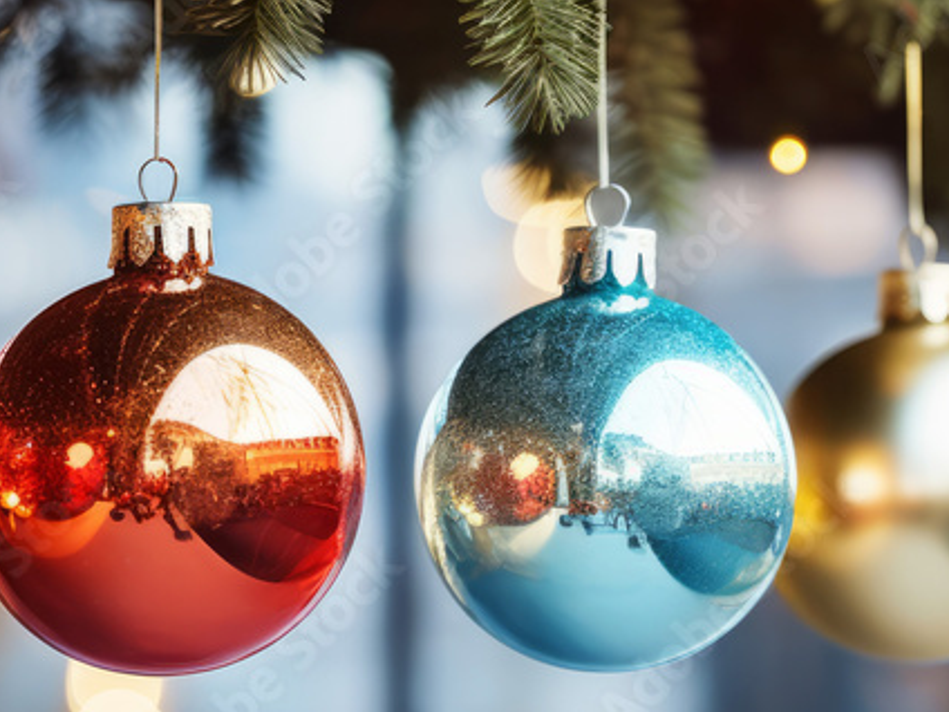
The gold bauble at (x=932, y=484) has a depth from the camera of forty-six centimetres.
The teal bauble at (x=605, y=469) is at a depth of forty-one centimetres.
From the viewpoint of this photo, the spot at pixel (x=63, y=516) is forty centimetres away.
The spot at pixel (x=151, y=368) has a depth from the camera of forty centimetres.
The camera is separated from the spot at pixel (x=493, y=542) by forty-two centimetres.
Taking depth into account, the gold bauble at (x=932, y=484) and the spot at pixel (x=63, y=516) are eighteen centimetres apart.
